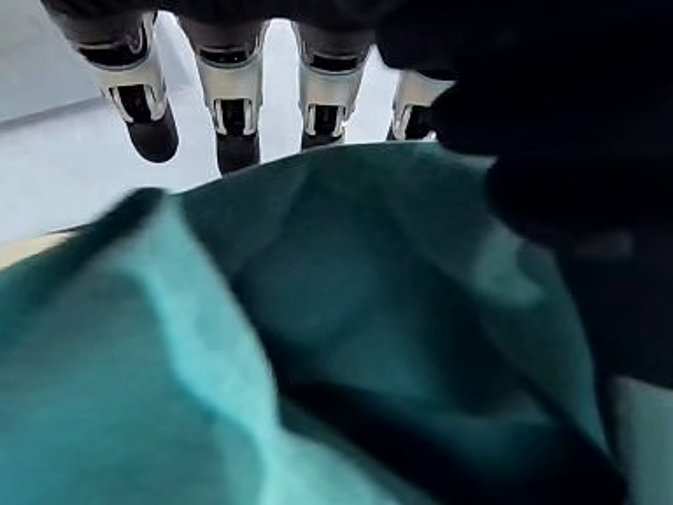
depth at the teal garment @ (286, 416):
4.3in
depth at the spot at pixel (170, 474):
3.6in
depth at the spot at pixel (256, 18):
4.6in
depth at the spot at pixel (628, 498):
3.2in
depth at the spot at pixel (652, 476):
3.0in
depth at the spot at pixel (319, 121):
7.4in
